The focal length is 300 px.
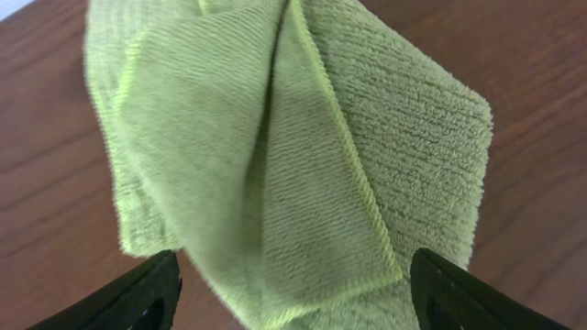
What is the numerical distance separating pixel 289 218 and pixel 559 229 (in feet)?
0.363

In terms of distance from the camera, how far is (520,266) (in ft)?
0.394

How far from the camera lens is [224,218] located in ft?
0.417

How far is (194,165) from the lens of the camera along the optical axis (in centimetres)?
12.5

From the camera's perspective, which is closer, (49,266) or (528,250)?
(528,250)

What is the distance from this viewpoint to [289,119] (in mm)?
129

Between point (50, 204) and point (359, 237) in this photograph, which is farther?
point (50, 204)

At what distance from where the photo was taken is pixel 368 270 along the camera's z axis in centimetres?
11.5

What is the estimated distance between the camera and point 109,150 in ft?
0.506

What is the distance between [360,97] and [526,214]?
0.085 meters

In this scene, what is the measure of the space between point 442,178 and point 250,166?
3.11 inches

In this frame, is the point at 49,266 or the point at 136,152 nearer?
the point at 136,152

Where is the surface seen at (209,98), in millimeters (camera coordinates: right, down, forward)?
(-34, -27, 125)

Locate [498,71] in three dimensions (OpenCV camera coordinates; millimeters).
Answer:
(97, -43, 137)

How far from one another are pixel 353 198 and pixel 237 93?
6.5 centimetres

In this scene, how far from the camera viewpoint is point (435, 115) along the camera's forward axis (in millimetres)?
119

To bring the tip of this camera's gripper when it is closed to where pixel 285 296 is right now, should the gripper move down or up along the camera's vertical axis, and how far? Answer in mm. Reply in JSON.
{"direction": "down", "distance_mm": 18}

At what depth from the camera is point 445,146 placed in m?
0.117

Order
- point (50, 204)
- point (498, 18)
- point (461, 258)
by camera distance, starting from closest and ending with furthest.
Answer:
point (461, 258) → point (498, 18) → point (50, 204)

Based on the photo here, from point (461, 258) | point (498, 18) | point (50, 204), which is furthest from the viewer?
point (50, 204)

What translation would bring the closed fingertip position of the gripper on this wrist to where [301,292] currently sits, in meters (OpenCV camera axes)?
(0.004, 0.016, 0.022)

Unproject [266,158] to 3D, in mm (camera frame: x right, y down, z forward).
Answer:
(-11, -2, 130)

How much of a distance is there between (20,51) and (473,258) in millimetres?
285

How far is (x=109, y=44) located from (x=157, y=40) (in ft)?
0.235

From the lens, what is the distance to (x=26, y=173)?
6.75 inches

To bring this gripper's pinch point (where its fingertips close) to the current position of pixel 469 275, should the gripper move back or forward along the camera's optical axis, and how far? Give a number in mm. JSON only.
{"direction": "back", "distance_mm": 21}

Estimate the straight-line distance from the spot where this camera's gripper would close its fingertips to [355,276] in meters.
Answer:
0.034
